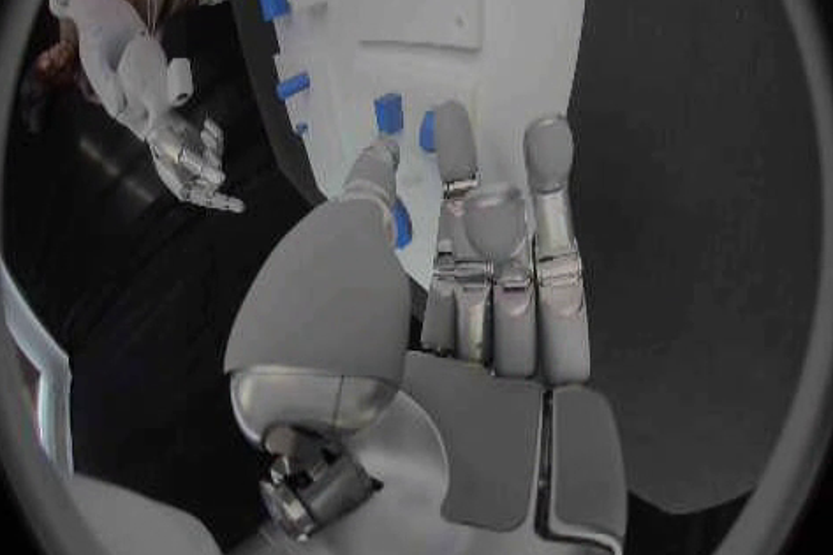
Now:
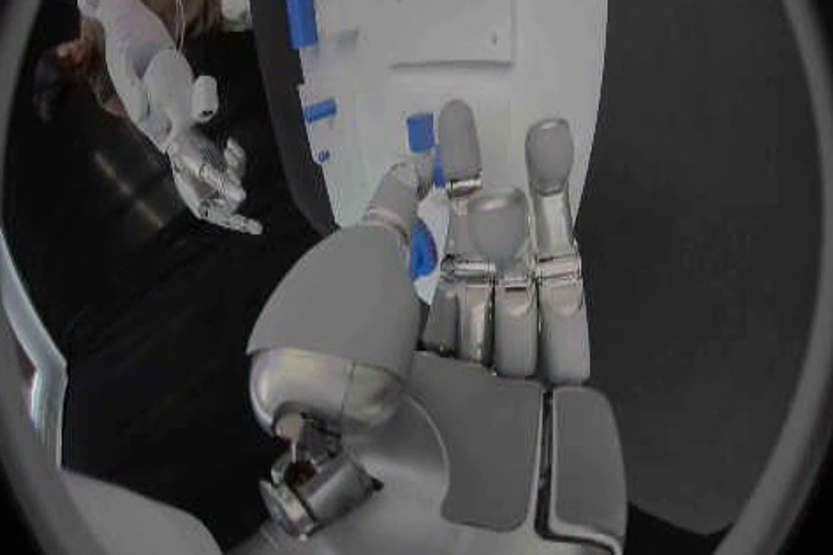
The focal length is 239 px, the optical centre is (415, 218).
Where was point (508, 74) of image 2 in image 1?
[475, 60]
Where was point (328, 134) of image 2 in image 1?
[304, 107]
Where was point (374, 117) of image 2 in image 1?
[347, 92]
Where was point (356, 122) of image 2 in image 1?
[331, 96]
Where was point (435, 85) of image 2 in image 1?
[404, 65]
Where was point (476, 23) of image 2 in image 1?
[442, 4]
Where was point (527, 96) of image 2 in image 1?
[496, 82]
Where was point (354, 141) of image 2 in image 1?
[330, 115]
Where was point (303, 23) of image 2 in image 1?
out of view
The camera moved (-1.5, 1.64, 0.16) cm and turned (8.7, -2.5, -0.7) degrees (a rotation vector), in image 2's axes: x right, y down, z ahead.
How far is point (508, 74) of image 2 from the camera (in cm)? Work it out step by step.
Match in image 1: (475, 60)
Lens distortion: too large to triangulate
Depth by eye ≈ 12.6 cm
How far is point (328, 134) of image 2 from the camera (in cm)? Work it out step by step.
Match in image 1: (304, 107)
Lens distortion: too large to triangulate
Depth by eye ≈ 30.9 cm
